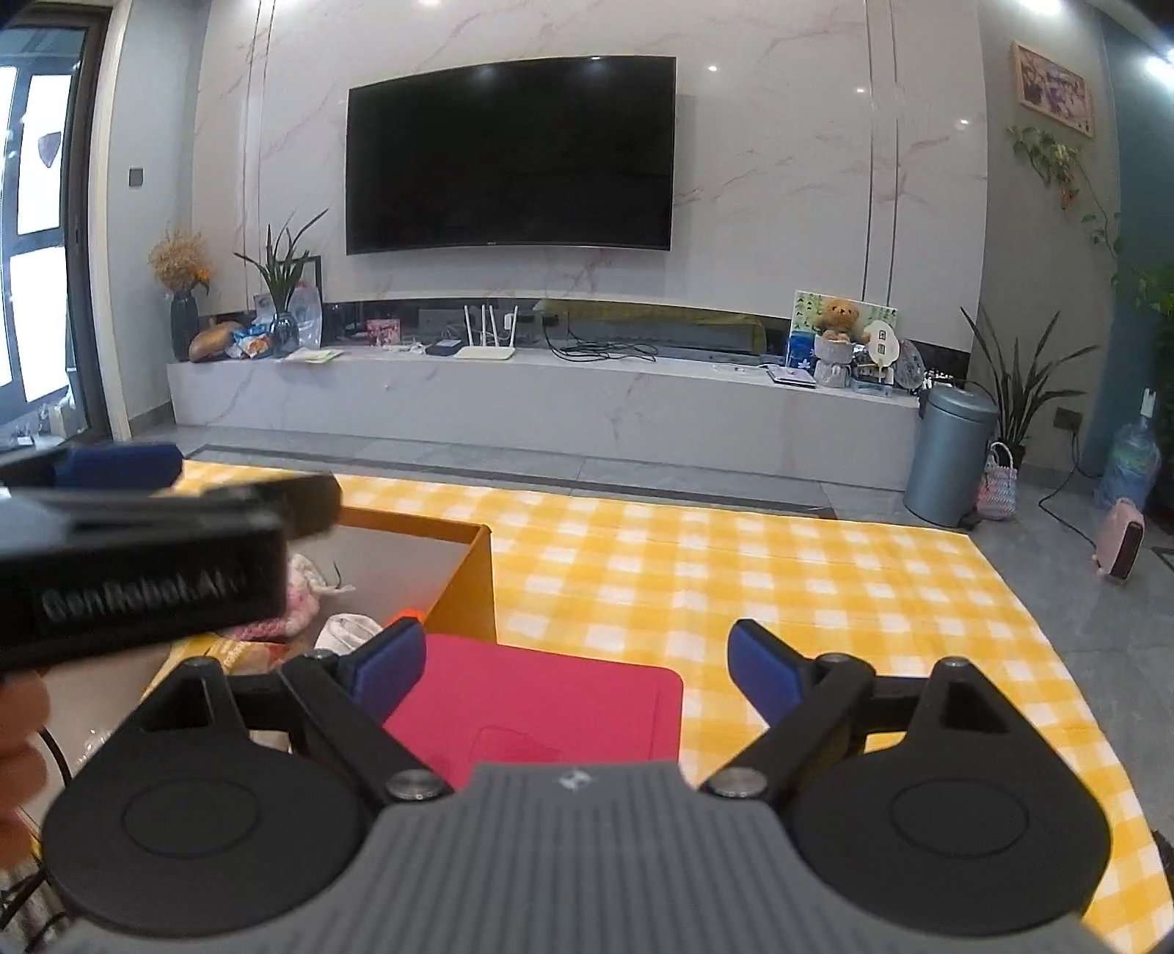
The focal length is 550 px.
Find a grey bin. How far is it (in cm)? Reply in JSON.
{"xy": [947, 463], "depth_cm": 138.9}
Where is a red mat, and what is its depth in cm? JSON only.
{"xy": [544, 705], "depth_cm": 20.3}
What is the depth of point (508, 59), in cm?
151.4
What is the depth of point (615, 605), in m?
0.441
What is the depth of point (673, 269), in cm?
176.2
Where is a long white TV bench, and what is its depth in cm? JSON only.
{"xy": [544, 412], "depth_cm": 179.4}
